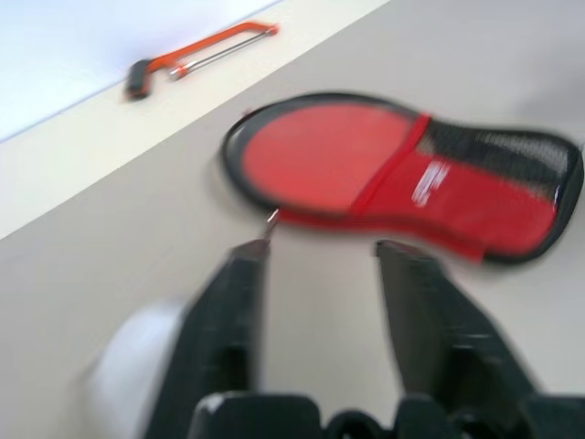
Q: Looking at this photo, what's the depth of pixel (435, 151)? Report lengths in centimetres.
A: Around 25 centimetres.
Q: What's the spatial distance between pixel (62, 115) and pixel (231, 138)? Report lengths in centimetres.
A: Straight line: 28 centimetres.
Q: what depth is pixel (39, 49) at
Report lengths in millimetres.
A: Maybe 397 millimetres.
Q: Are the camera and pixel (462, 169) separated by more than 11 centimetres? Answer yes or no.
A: yes
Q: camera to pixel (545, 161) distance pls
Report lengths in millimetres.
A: 228 millimetres.
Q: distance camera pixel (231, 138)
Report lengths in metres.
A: Estimated at 0.28 metres.
